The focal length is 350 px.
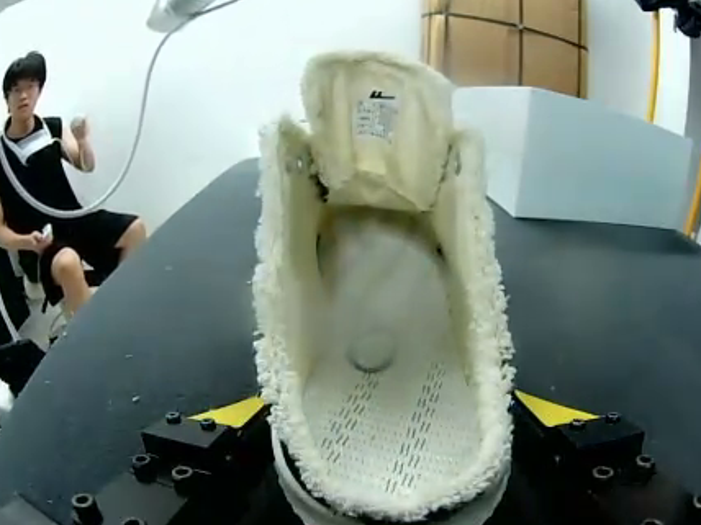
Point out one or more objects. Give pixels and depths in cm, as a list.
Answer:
- tongue (377, 125): 16.6 cm

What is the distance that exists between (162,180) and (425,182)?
5.644 feet

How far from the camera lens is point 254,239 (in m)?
0.290

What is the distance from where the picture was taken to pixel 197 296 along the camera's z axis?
210 millimetres

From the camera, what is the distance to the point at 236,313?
7.58 inches

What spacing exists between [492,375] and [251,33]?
1.643 m

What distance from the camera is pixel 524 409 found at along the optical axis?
0.277 ft

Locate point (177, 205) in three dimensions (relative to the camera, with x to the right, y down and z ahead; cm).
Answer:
(-88.1, -29.2, 158.3)

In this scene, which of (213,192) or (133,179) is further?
(133,179)

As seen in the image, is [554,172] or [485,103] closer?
[554,172]

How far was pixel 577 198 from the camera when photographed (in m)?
0.325

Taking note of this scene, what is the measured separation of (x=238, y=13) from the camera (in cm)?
119.7

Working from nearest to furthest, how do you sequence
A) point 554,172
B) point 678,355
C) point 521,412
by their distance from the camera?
point 521,412 → point 678,355 → point 554,172

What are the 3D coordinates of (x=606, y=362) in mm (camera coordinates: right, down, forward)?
(133, 52, 139)

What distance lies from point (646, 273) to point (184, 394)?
0.350 meters

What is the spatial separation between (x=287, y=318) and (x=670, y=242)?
45.6cm

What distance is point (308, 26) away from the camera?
124.7 centimetres

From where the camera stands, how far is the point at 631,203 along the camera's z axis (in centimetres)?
32.3
